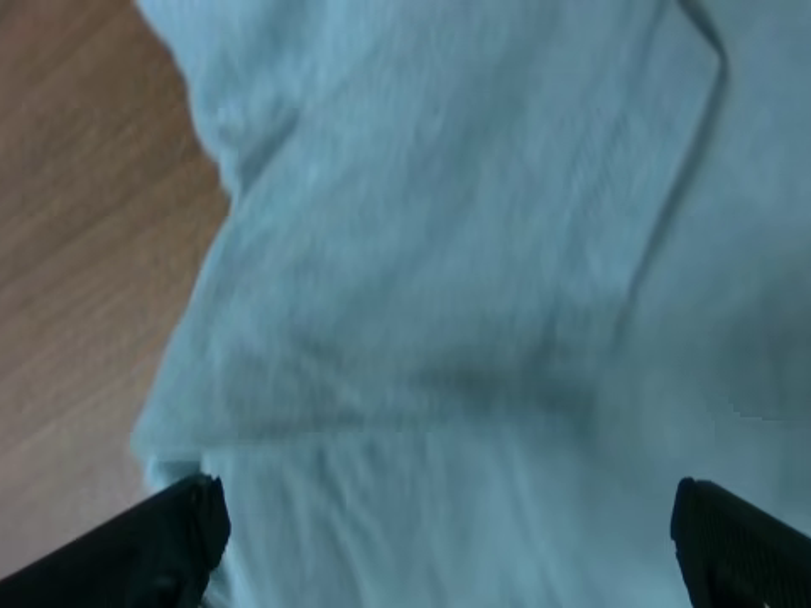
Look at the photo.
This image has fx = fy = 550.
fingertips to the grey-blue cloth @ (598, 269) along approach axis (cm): 5.0
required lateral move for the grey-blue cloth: right
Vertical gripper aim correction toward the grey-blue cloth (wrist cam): up
